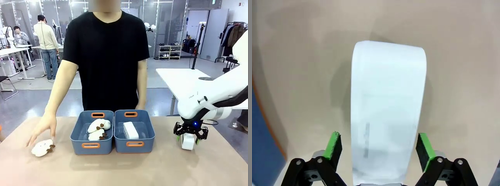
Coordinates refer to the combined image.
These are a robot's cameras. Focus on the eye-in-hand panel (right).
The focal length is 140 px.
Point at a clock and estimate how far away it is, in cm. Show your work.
Pixel: (385, 109)
Opposite edges: (350, 112), (420, 114)
Apparent span = sqrt((420 - 350)^2 + (114 - 112)^2) = 70 px
Actual span: about 4.4 cm
Distance from the camera = focal length * actual span / apparent span = 140 * 4.4 / 70 = 8.8 cm
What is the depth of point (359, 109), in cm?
8.6
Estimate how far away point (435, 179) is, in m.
0.072
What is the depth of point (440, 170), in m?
0.079
